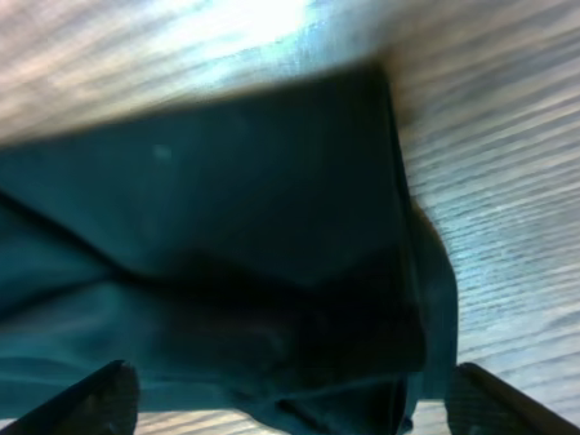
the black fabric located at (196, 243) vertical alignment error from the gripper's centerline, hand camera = 4 mm up
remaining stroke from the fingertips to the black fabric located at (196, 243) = 64 mm
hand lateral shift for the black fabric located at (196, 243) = 35 mm left
